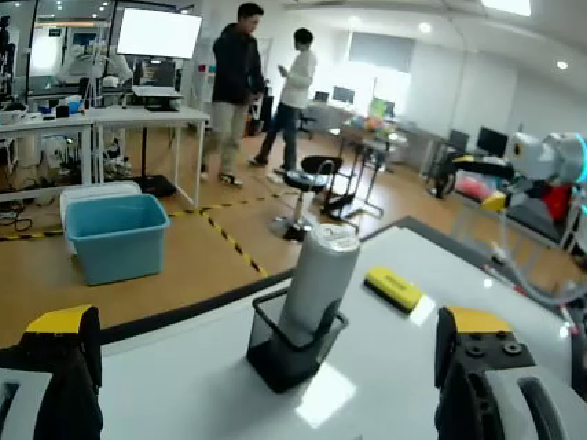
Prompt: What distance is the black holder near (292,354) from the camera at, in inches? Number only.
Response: 9.9

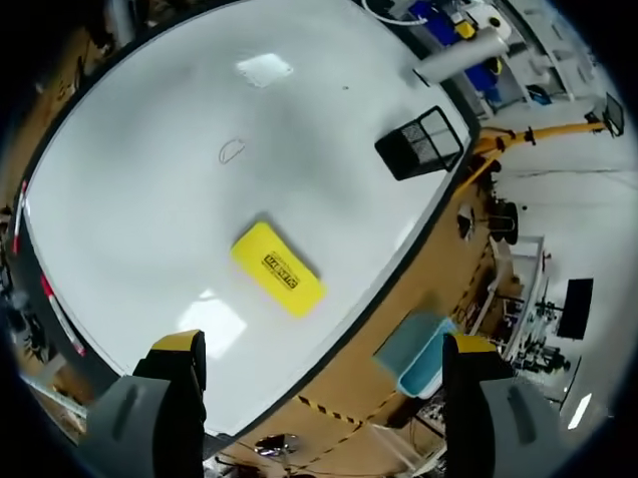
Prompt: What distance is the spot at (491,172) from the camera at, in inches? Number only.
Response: 51.4

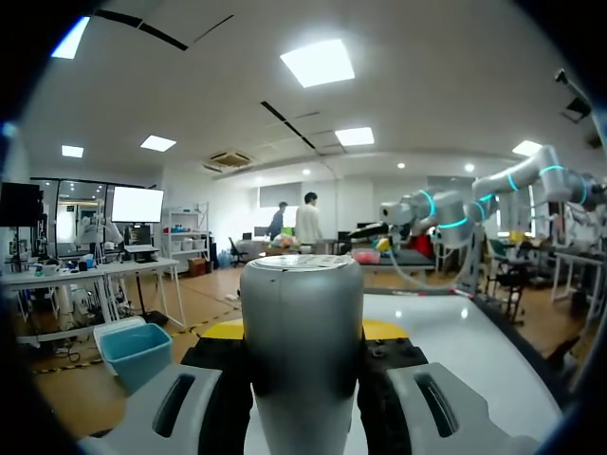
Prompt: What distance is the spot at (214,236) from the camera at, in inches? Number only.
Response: 197.5

